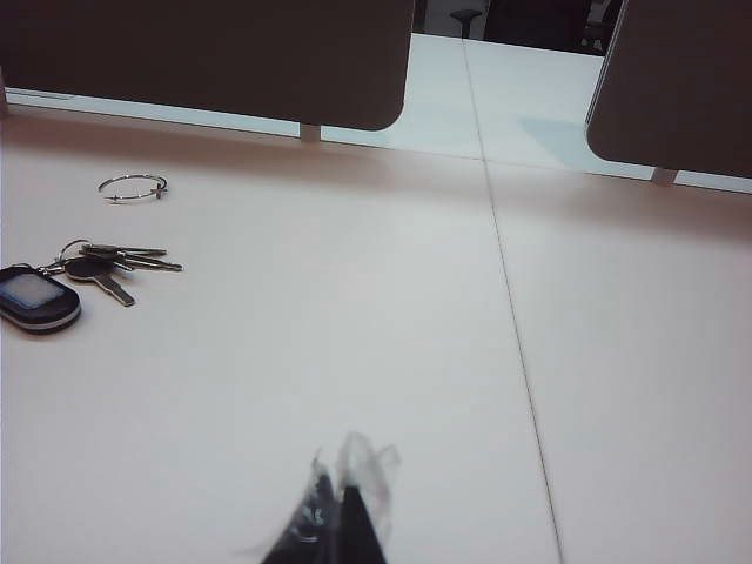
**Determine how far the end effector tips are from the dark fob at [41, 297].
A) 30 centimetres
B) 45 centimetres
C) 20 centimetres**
A

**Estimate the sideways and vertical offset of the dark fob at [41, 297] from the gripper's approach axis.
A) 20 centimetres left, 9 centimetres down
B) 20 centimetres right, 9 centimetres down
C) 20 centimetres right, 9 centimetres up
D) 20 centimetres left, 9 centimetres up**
A

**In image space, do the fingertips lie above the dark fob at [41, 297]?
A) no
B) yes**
A

